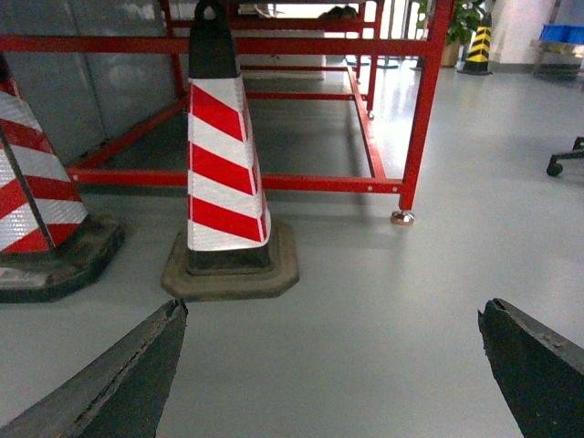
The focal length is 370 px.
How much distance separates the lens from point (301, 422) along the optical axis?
66.8cm

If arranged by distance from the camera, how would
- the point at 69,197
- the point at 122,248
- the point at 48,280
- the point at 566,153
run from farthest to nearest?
1. the point at 566,153
2. the point at 122,248
3. the point at 69,197
4. the point at 48,280

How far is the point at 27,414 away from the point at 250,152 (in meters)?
0.836

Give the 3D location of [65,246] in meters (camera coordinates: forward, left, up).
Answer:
(0.988, 0.625, -0.051)

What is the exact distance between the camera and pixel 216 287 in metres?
0.931

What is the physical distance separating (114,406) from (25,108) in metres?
1.078

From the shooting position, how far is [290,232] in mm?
1163

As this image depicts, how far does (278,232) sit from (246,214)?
0.808 feet

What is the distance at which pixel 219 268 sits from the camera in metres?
0.971

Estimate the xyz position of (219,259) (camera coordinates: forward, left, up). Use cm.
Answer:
(96.1, 20.3, -8.3)

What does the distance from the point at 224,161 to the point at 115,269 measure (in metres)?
0.480

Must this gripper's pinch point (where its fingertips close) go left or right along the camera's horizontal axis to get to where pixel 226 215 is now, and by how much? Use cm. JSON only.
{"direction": "left", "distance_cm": 18.4}

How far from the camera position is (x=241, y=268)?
0.975 meters

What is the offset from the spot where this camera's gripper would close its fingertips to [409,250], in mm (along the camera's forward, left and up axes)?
(1032, -336, -48)

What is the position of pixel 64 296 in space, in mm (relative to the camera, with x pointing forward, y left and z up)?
(942, 598, -176)

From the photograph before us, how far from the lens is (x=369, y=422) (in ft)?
2.192

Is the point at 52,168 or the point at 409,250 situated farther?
the point at 409,250

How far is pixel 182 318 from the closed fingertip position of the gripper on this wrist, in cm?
4.2

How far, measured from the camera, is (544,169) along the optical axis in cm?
171.9

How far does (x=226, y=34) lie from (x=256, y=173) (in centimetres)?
31.6

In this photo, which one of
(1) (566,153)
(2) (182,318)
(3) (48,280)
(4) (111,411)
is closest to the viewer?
(4) (111,411)

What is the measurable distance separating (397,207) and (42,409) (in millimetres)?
1383

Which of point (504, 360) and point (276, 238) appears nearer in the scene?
point (504, 360)

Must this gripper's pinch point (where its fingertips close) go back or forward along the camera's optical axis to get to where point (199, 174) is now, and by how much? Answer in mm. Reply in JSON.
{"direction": "forward", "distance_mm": 765}

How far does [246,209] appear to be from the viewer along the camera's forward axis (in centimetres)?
91.6

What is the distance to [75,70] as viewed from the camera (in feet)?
4.964

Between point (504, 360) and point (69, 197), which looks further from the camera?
point (69, 197)
